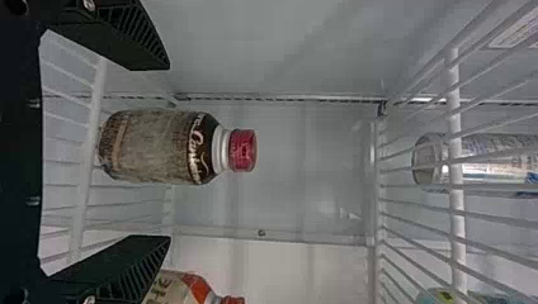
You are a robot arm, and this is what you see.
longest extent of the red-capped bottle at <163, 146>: 5.1 inches
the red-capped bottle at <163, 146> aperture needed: 2.5 inches
